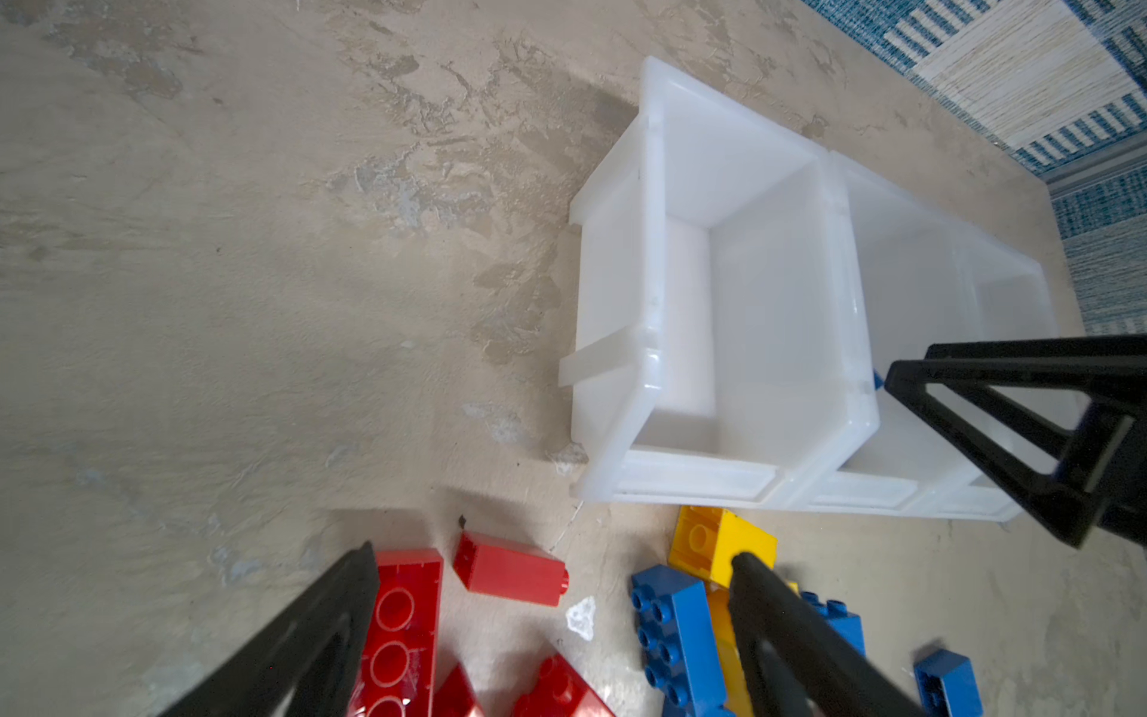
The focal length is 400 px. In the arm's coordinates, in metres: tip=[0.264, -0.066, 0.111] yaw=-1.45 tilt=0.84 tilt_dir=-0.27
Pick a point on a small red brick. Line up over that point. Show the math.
Small red brick: at (510, 567)
Spot straight below the gripper: (481, 541)
Gap right in the image ≈ 0.011 m
Gap up in the image ≈ -0.009 m
Image right, in the arm's axes = (cos(yaw), sin(yaw)) = (cos(-1.45), sin(-1.45)) = (0.121, -0.993)
Image up, in the arm's axes = (-sin(yaw), cos(yaw)) = (0.993, 0.121)
Move = gap right · image right + gap up · image up = 0.011 · (0.121, -0.993) + (-0.009) · (0.993, 0.121) = (-0.008, -0.012) m
Target = tip + move = (0.264, -0.066) + (-0.008, -0.012) = (0.256, -0.078) m
Length of the move = √((-0.008)² + (-0.012)²) = 0.014 m
Lined up before the move (within 0.02 m)? 0.014 < 0.02, so yes
